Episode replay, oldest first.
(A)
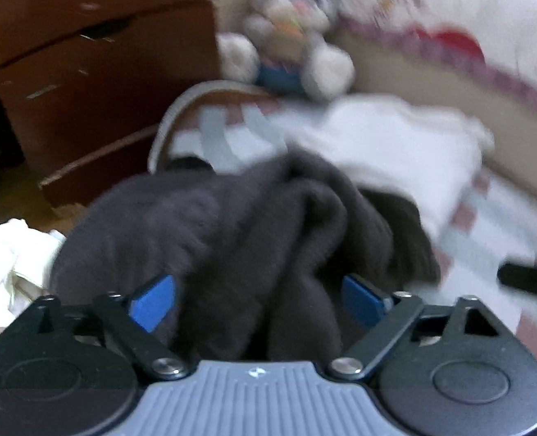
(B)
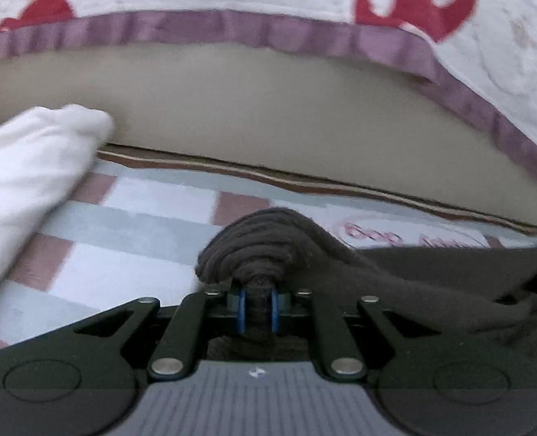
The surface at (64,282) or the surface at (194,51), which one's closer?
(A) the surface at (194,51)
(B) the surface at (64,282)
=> B
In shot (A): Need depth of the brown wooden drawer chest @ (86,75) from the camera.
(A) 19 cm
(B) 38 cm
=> B
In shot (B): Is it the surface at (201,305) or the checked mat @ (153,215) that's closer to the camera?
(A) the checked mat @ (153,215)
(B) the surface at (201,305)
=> B
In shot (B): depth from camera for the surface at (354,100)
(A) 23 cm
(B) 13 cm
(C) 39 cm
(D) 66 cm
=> C
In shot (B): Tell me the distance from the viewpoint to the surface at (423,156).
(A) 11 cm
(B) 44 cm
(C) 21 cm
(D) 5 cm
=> B
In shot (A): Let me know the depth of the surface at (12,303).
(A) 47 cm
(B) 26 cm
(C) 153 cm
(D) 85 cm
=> B
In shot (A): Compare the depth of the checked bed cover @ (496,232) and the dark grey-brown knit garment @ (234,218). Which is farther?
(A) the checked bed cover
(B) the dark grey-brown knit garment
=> A
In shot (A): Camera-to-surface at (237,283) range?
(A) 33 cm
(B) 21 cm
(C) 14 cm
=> B
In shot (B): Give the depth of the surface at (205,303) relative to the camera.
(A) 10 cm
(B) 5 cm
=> A
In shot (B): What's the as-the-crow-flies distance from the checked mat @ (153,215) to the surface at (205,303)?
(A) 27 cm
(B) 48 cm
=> A
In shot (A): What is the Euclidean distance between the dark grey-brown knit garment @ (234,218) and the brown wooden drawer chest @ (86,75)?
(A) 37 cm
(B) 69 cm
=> A
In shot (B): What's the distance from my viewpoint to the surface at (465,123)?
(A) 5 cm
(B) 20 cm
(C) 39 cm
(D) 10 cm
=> C
